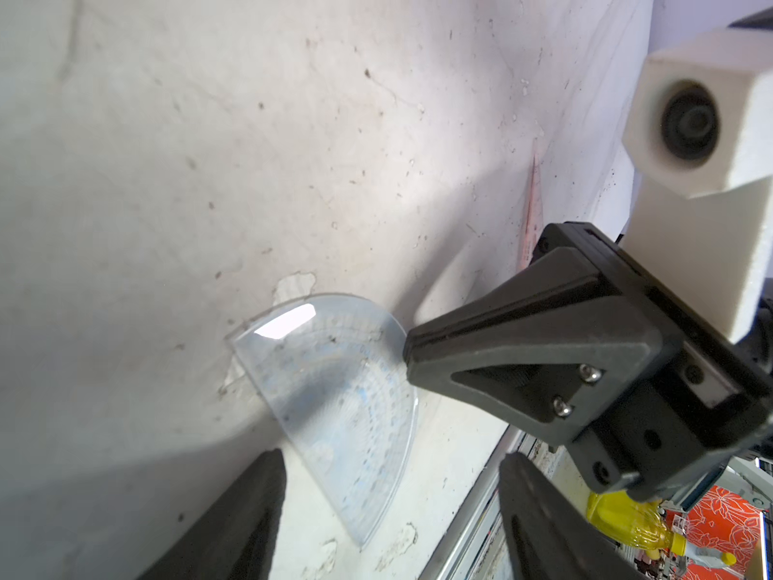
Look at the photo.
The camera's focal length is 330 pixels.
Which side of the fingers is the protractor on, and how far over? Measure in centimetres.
2.0 to the left
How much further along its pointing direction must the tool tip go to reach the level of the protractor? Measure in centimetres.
1.9
